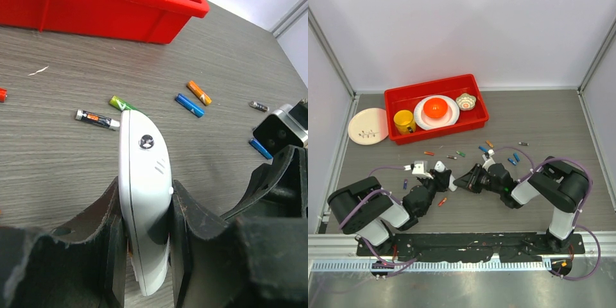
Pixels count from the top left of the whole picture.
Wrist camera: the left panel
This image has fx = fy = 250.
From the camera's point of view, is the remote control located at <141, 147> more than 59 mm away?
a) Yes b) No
a
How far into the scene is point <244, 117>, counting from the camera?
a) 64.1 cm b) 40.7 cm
b
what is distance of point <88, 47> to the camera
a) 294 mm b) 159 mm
a
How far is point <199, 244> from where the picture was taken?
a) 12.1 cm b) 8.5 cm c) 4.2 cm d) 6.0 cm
d
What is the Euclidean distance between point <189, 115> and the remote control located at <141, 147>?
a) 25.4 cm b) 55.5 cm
a
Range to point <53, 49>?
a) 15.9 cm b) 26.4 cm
b
